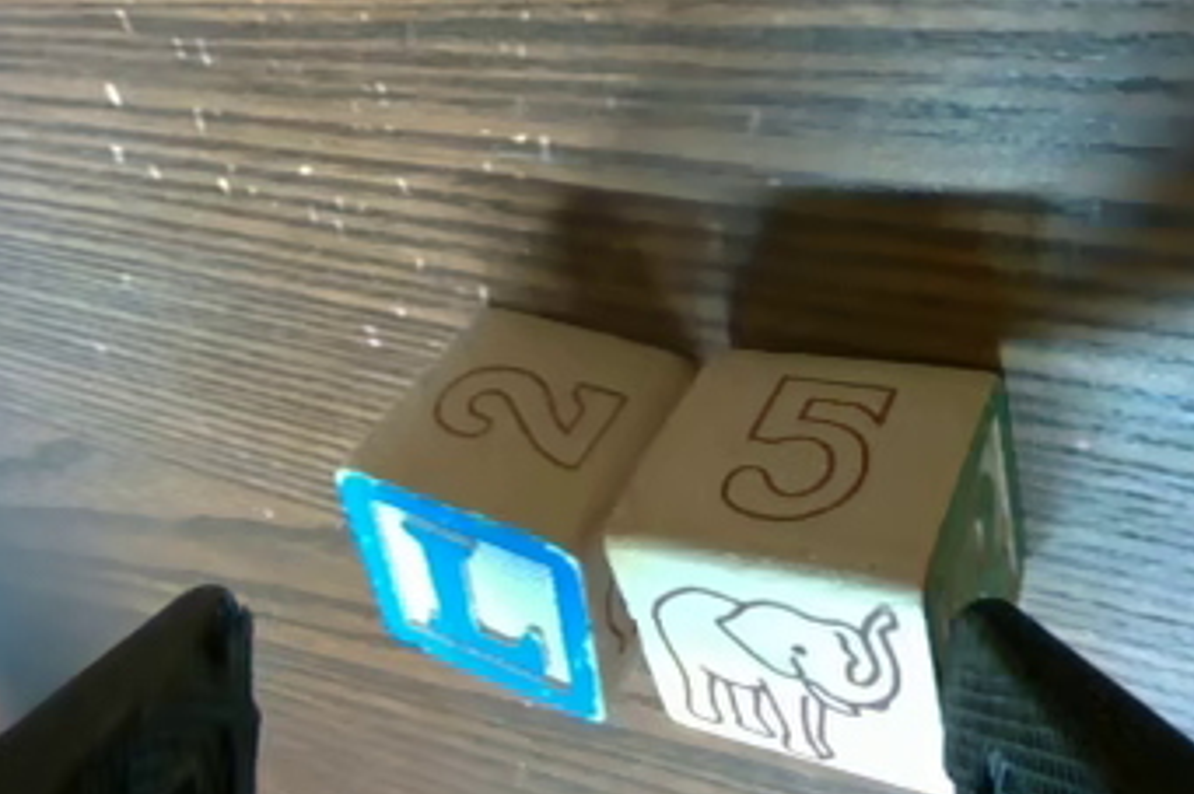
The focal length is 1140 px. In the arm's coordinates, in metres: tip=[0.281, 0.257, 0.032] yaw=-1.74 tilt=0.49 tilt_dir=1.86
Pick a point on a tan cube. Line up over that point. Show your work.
Tan cube: pixel (821, 505)
Where the gripper would land: (689, 538)
Error right in the image ~ 0.010 m
Error up in the image ~ 0.005 m
Image right, in the arm's axes = (cos(yaw), sin(yaw)) = (cos(-1.74), sin(-1.74)) = (-0.168, -0.986)
Image up, in the arm's axes = (-sin(yaw), cos(yaw)) = (0.986, -0.168)
Move = error right * image right + error up * image up = 0.010 * (-0.168, -0.986) + 0.005 * (0.986, -0.168) = (0.003, -0.011) m
Target = tip + move = (0.281, 0.257) + (0.003, -0.011) = (0.284, 0.246) m
Distance to move = sqrt(0.003**2 + (-0.011)**2) = 0.011 m
Lined up already (within 0.02 m)? 0.011 < 0.02, so yes
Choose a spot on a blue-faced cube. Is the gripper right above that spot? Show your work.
Blue-faced cube: pixel (491, 466)
Where the gripper would land: (689, 538)
Error right in the image ~ -0.024 m
Error up in the image ~ -0.006 m, ignoring height (the point only appears above the landing spot because of the viewpoint)
Image right, in the arm's axes = (cos(yaw), sin(yaw)) = (cos(-1.74), sin(-1.74)) = (-0.168, -0.986)
Image up, in the arm's axes = (-sin(yaw), cos(yaw)) = (0.986, -0.168)
Move = error right * image right + error up * image up = -0.024 * (-0.168, -0.986) + (-0.006) * (0.986, -0.168) = (-0.002, 0.025) m
Target = tip + move = (0.281, 0.257) + (-0.002, 0.025) = (0.279, 0.282) m
Distance to move = sqrt((-0.002)**2 + 0.025**2) = 0.025 m
Lined up (within 0.02 m)? 0.025 >= 0.02, so no
